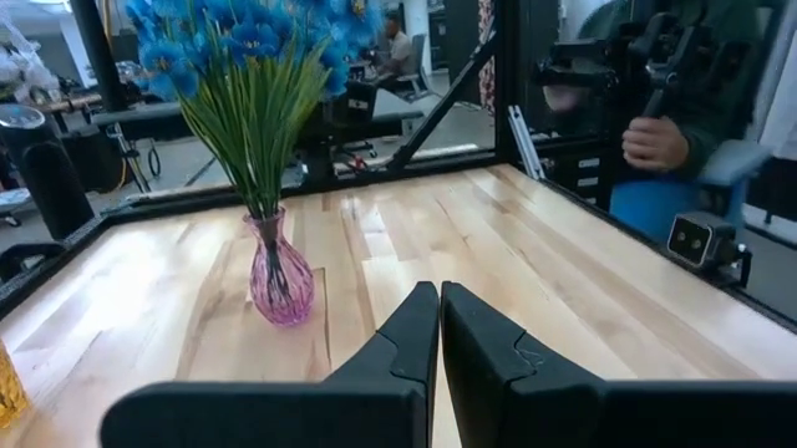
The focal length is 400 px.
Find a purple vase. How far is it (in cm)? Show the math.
Pixel: (280, 280)
Endpoints: (251, 276), (306, 260)
Apparent size = sqrt((306 - 251)**2 + (276 - 260)**2) = 57 px
Real size ~ 5.2 cm
Depth = focal length * real size / apparent size = 400 * 5.2 / 57 = 36.5 cm
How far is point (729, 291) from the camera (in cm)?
37.0
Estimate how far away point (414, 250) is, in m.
0.506
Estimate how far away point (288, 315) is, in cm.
38.0
